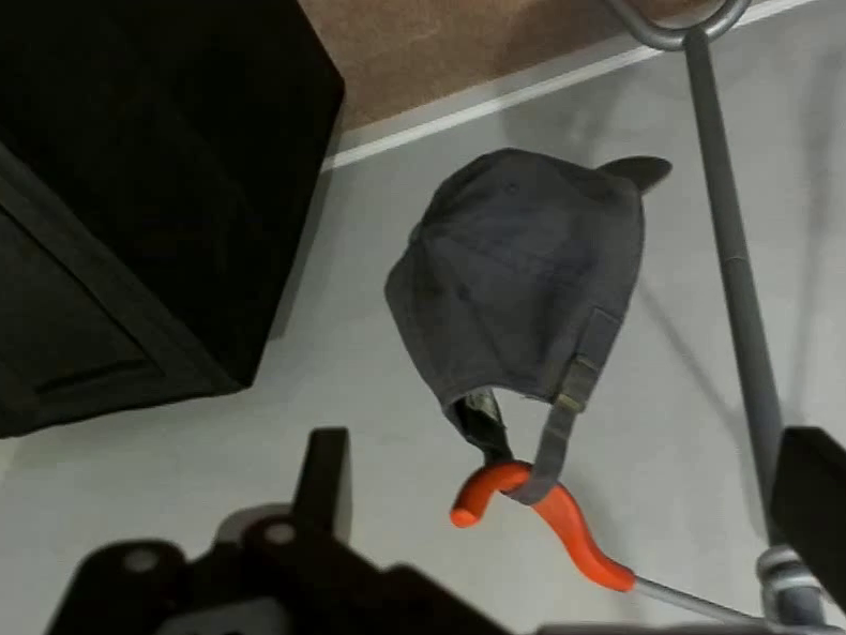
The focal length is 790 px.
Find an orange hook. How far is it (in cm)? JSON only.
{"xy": [499, 478], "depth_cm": 40.4}
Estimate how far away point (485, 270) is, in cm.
42.4
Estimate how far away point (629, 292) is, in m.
0.440
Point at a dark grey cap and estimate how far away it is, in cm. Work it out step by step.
Position in the image: (509, 287)
Edges: (404, 254), (614, 340)
Size in pixels = sqrt((614 - 404)**2 + (340 - 254)**2) = 227 px
Real size ~ 12.7 cm
Distance from the camera = focal length * real size / size in pixels = 790 * 12.7 / 227 = 44.2 cm
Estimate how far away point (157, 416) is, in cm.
131.5
